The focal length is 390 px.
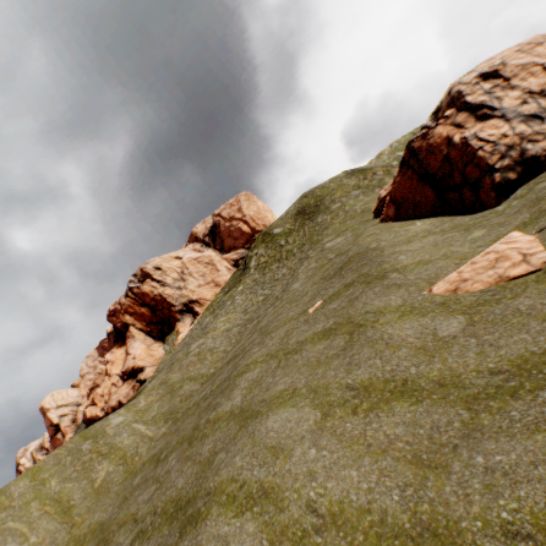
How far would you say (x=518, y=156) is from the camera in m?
16.5

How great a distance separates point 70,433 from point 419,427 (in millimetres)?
52893

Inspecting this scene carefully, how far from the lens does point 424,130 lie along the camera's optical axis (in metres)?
23.7

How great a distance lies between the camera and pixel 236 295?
123 ft

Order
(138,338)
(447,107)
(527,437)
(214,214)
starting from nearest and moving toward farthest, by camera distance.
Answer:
1. (527,437)
2. (447,107)
3. (138,338)
4. (214,214)

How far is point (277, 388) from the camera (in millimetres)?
11806

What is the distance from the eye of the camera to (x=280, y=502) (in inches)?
287

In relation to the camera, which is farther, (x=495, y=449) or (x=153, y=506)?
(x=153, y=506)

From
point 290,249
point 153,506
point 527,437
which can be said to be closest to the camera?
point 527,437

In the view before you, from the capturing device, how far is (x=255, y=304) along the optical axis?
32.1 m

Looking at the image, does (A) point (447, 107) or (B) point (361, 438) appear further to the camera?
(A) point (447, 107)

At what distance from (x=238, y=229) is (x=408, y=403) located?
44.8 metres

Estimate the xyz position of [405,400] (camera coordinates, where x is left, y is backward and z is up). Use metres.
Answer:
(-2.75, -8.35, -2.73)

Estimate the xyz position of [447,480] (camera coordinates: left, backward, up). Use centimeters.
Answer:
(-270, -618, -328)

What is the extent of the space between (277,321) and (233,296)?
61.8ft

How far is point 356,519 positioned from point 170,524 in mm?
5407

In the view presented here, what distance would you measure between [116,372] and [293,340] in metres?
36.1

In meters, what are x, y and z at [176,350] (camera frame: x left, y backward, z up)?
(9.79, -38.10, -7.91)

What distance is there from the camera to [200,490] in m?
9.50

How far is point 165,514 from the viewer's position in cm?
988

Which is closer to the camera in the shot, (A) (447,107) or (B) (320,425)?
(B) (320,425)

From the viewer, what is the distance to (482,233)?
14280 millimetres

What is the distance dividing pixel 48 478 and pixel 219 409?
35.8 ft
